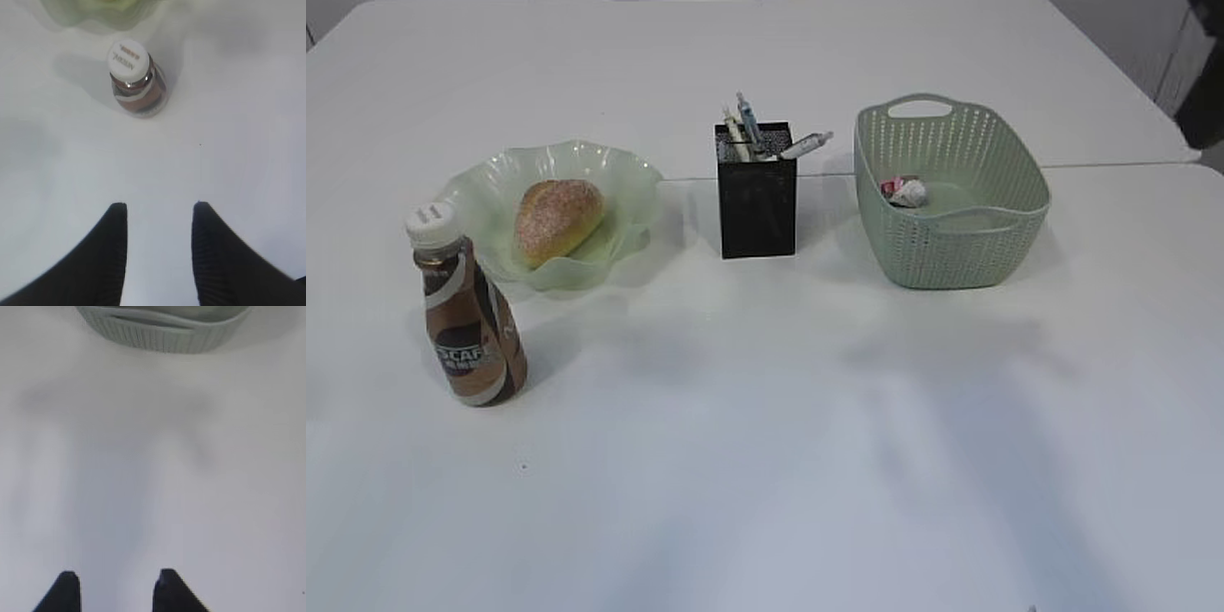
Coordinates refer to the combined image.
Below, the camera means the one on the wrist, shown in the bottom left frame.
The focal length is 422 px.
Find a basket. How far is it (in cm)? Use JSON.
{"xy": [163, 329], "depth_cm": 31.9}
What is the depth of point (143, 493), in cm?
38.8
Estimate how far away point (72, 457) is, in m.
0.397
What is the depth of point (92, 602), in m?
0.385
